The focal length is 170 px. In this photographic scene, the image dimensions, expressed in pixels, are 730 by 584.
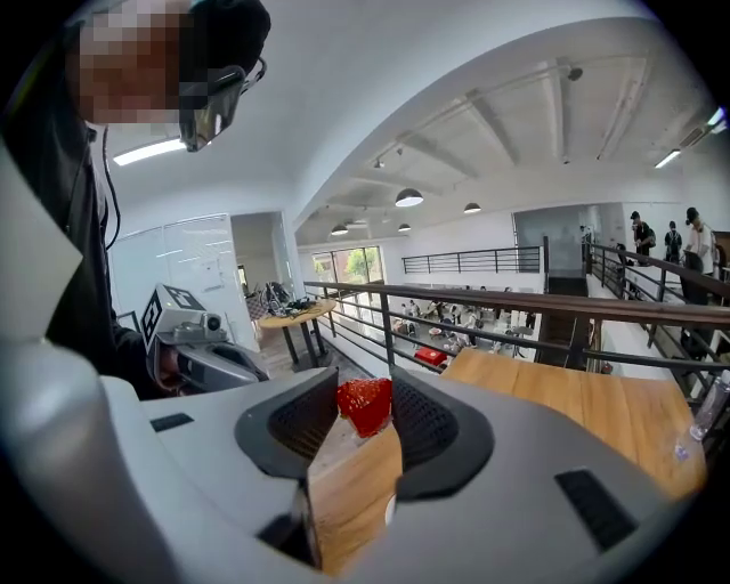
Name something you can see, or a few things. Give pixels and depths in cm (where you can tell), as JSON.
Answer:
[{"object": "metal railing", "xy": [501, 303], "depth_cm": 56.9}, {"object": "wooden table", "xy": [570, 394]}, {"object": "red strawberry", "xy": [367, 406]}]

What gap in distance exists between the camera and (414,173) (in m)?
3.636

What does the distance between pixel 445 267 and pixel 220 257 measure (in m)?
6.167

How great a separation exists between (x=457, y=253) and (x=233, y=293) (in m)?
5.802

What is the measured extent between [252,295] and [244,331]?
1.641 metres

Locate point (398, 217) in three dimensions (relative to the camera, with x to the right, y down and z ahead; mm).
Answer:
(1217, -2762, 6121)

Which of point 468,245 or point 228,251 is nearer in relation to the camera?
point 228,251

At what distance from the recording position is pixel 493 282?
452.3 cm

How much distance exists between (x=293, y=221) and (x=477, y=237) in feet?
16.475

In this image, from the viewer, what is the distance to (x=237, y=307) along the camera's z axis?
6.991ft

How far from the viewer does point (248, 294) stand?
3.627m

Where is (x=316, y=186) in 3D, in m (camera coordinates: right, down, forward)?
(-0.513, -1.089, 1.608)

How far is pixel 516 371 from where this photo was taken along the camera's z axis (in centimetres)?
46.1

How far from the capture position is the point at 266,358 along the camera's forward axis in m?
2.144

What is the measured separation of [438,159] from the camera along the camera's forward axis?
9.619 ft

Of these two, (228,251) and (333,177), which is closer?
(333,177)

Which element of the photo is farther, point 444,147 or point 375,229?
point 375,229

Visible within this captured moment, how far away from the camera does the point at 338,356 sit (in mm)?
2008
